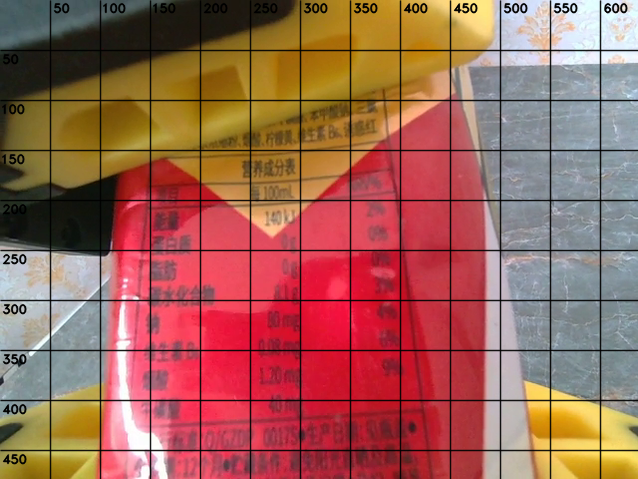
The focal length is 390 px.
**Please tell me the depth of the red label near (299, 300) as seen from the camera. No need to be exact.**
Depth: 2 inches.

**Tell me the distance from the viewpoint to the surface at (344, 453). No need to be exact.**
2 inches, roughly.

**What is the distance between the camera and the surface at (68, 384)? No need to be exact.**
Roughly 17 inches from the viewpoint.

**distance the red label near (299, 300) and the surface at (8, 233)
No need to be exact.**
About 2 inches, straight-line.

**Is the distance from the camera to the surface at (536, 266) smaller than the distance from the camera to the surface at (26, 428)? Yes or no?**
no

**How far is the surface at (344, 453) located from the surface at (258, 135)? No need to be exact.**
About 2 inches, straight-line.

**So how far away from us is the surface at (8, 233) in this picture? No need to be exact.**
Estimated at 3 inches.

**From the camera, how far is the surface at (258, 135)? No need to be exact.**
Depth: 2 inches.

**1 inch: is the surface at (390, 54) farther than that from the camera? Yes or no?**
yes

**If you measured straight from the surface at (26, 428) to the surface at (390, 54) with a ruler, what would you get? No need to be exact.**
About 3 inches apart.

